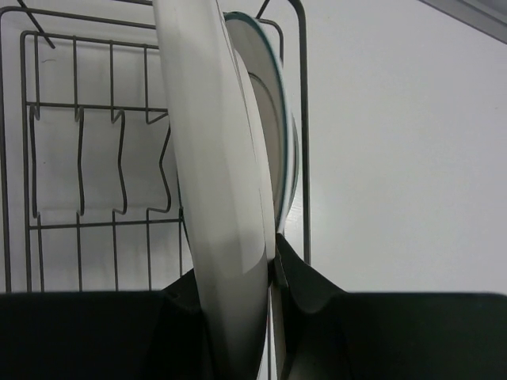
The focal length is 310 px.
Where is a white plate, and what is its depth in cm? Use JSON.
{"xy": [214, 144], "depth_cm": 7.0}
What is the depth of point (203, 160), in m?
0.069
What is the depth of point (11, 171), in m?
0.281
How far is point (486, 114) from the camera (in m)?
0.471
